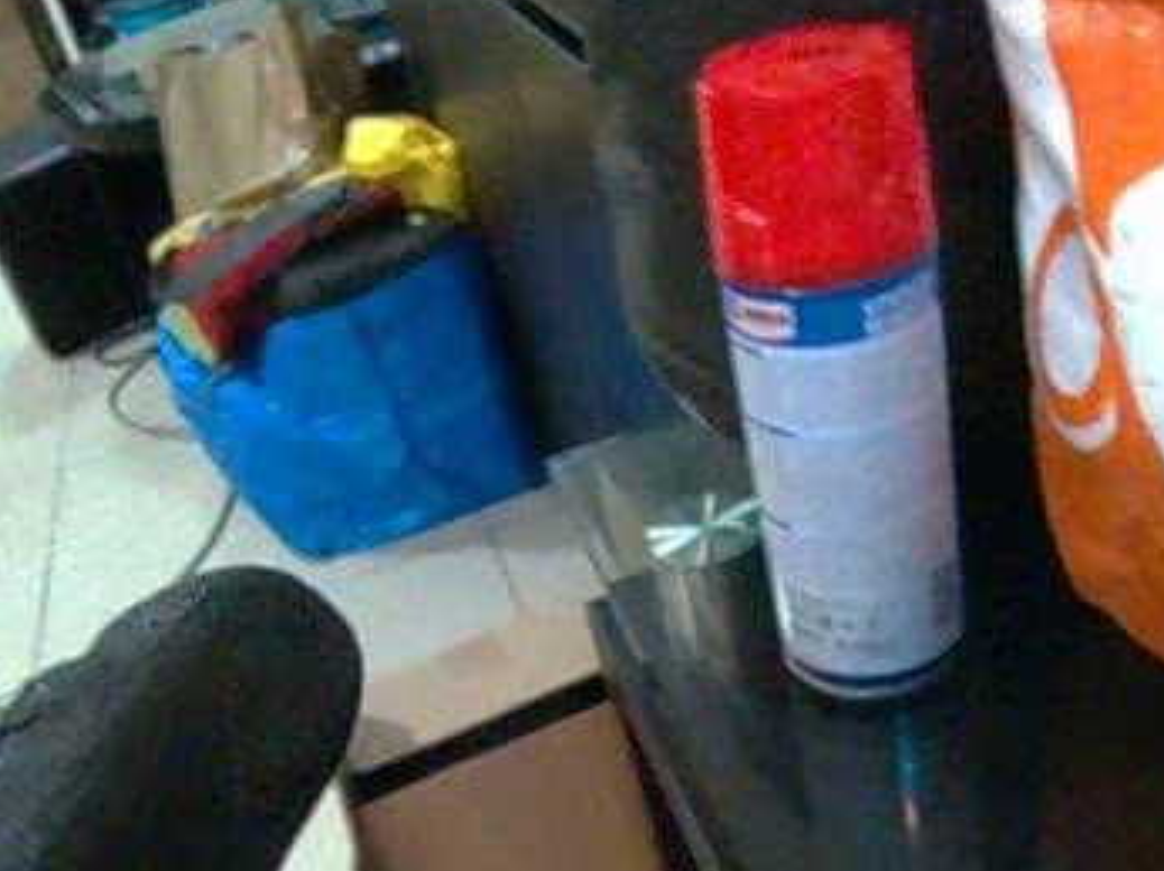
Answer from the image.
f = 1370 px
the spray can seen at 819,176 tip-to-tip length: 19.5 cm.
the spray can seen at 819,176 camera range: 33.7 cm.
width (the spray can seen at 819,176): 5.6 cm.
